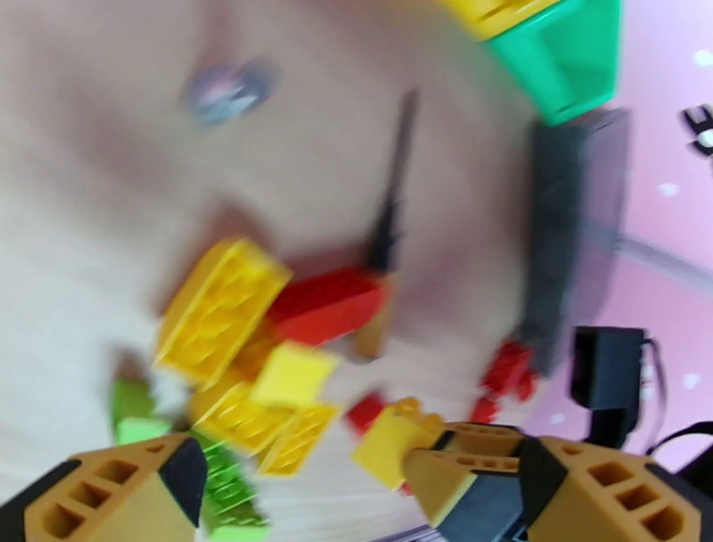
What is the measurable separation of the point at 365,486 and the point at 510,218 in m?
0.292

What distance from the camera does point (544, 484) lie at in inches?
2.95

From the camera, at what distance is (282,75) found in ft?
0.490

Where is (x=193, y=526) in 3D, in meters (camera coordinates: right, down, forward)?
(-0.045, 0.067, 0.076)

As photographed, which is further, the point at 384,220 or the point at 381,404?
the point at 381,404

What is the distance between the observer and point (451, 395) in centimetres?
36.7

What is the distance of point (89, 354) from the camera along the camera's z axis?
0.137 meters

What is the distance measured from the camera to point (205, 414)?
163 millimetres

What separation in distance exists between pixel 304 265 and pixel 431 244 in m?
0.099

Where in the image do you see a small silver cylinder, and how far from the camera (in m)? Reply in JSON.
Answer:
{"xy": [226, 89], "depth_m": 0.125}

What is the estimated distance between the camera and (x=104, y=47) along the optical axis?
0.314 feet

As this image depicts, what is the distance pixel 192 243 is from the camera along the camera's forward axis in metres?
0.155

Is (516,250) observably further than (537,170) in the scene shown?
Yes

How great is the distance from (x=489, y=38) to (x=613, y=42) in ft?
0.504

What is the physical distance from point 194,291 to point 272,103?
0.089 m

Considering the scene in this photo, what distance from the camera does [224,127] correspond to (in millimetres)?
144

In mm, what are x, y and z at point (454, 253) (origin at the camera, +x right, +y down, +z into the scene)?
(71, -19, 276)

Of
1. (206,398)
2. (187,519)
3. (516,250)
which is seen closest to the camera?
(187,519)
